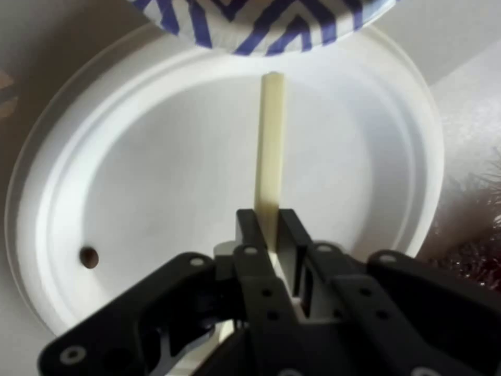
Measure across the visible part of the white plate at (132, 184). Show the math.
Physical size ≈ 20.0 cm
Opposite edges: (7, 201), (434, 107)
Size in pixels = sqrt((434 - 7)^2 + (201 - 107)^2) = 437 px
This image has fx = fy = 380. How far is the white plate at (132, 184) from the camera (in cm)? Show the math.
Depth = focal length * physical size / size in pixels = 380 * 20.0 / 437 = 17.4 cm
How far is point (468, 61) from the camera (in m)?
0.199
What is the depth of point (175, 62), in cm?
15.8
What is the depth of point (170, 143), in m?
0.183
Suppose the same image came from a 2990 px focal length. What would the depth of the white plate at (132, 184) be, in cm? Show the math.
Depth = focal length * physical size / size in pixels = 2990 * 20.0 / 437 = 136.8 cm
